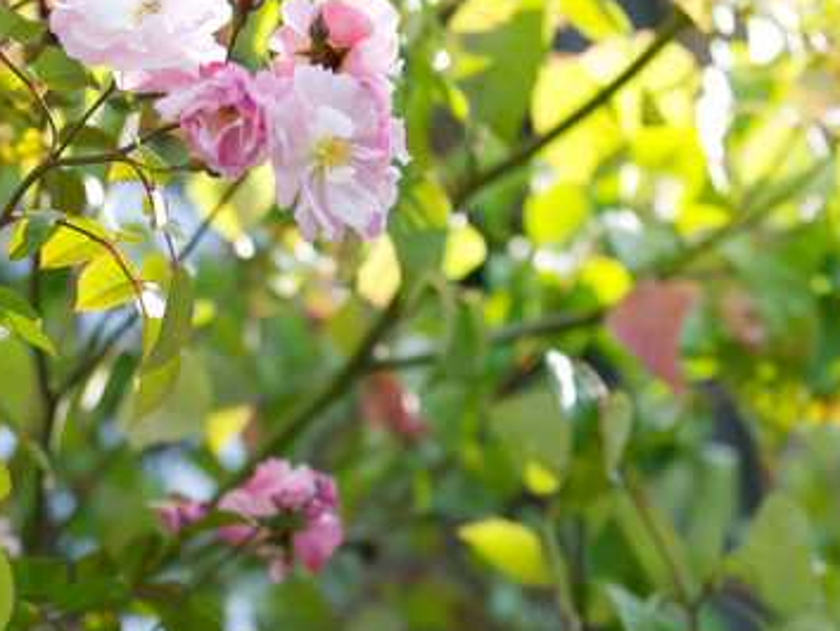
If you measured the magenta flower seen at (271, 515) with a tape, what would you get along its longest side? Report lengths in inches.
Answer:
about 2.8 inches
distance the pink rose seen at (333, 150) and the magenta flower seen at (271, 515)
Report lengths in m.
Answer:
about 0.308 meters
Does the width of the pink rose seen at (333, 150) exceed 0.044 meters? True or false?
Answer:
true
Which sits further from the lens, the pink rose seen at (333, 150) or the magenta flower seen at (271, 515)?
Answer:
the magenta flower
